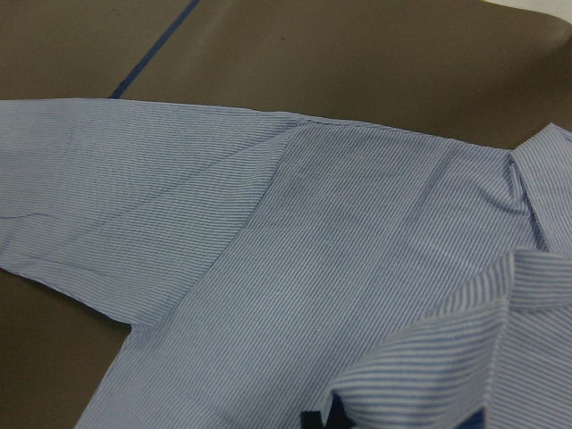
Query: Say the depth of the spot at pixel (375, 91). Measure in centimetres.
Result: Roughly 37.2 cm.
Query: Estimate how far from the lens the spot at pixel (147, 353) is. Measure in centimetres.
Result: Close to 31.6 cm.
Query: Where along the depth axis is the spot at pixel (305, 124), counting from the camera? Measure in centimetres.
Result: 36.9 cm from the camera.
